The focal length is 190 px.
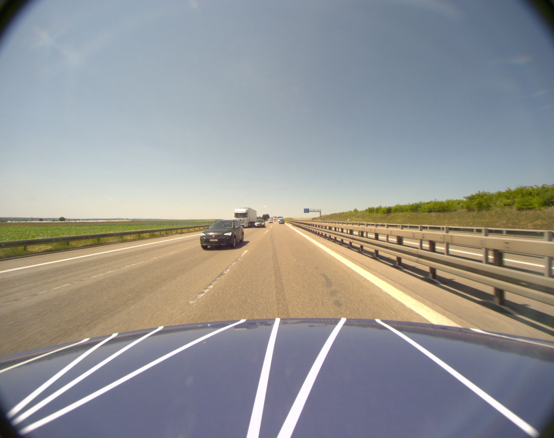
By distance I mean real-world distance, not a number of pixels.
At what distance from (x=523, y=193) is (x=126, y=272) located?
143 ft

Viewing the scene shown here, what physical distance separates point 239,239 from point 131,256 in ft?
17.9

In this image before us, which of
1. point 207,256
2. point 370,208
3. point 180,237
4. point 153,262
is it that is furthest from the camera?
point 370,208

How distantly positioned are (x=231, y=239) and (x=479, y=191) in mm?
43713

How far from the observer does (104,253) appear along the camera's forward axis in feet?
35.4

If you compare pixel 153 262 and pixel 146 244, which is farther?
pixel 146 244

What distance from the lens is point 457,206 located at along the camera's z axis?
3644 centimetres

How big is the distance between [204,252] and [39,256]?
8.35 meters

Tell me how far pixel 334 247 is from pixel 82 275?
10.6 m

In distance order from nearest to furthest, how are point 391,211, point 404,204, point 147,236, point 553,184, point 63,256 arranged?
1. point 63,256
2. point 147,236
3. point 553,184
4. point 404,204
5. point 391,211

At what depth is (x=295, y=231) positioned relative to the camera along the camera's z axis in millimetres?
25386

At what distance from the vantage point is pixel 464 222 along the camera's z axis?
30.4 meters

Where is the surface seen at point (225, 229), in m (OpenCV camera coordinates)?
(-3.57, 0.56, 13.16)

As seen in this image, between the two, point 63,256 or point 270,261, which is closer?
point 270,261

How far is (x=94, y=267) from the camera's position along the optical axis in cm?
757

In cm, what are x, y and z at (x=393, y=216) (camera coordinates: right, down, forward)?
(3096, -126, 5211)

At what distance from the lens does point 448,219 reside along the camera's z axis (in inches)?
1348

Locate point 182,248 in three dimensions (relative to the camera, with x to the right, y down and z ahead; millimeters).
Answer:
(-6012, 1692, 12233)

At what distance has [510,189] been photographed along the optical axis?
94.4 feet

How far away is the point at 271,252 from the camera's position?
9.86 metres

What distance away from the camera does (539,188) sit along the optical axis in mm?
25926

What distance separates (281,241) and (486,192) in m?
39.2

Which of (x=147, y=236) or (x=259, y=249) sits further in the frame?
(x=147, y=236)
